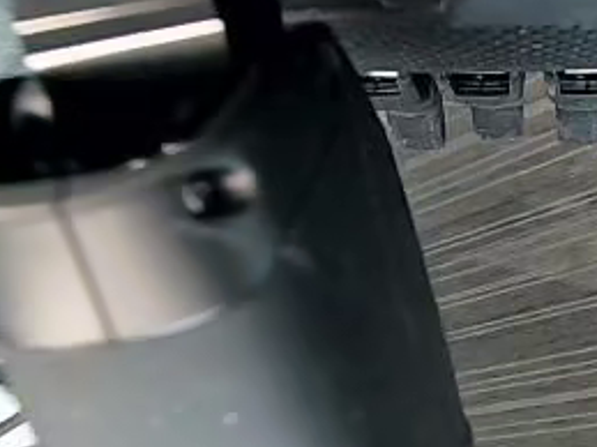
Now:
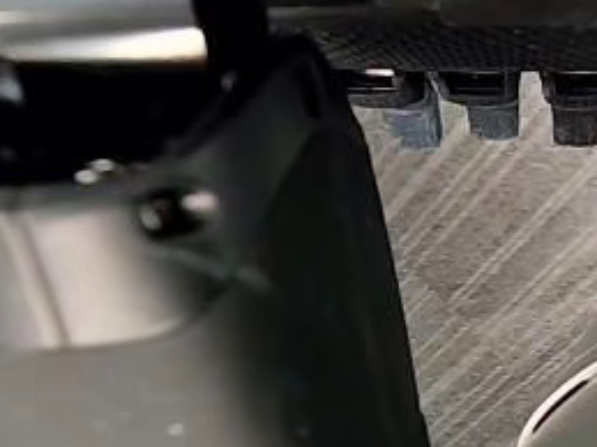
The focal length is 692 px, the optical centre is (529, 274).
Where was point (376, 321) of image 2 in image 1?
on the gripper
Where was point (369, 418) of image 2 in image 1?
on the gripper
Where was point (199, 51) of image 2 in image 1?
moved
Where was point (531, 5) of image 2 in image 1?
on the gripper
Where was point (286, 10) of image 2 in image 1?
on the gripper
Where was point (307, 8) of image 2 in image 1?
on the gripper
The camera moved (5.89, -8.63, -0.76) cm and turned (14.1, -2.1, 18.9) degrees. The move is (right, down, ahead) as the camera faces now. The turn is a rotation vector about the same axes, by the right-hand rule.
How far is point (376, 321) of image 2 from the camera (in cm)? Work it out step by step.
In image 1: it moves with the camera, so can't triangulate
Depth by eye ≈ 6.6 cm
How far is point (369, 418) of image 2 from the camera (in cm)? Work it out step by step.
In image 1: it moves with the camera, so can't triangulate
Depth by eye ≈ 6.2 cm
